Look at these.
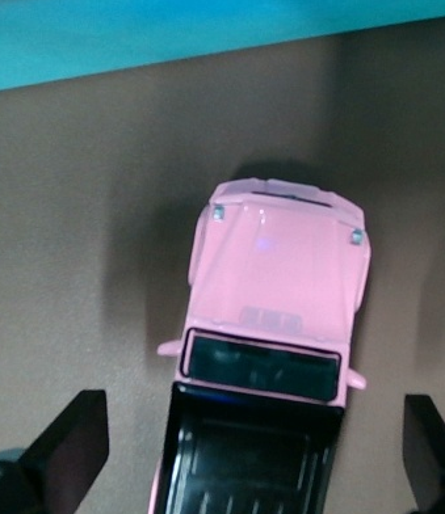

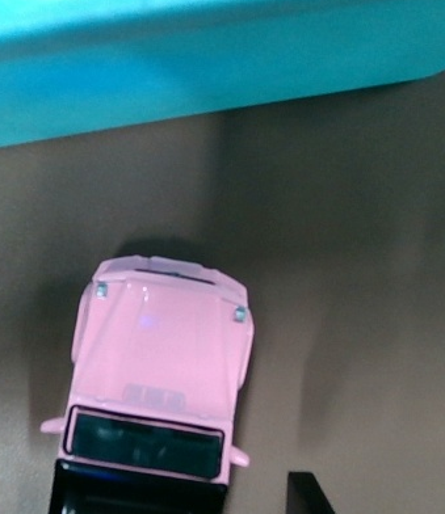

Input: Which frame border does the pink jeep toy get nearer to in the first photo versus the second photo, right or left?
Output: Right
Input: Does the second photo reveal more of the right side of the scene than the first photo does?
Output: Yes
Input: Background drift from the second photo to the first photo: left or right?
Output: Right
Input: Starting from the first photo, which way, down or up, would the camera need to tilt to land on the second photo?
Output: Up
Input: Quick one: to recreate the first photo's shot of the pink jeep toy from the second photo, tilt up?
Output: No
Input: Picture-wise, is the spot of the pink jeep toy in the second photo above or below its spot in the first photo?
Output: Below
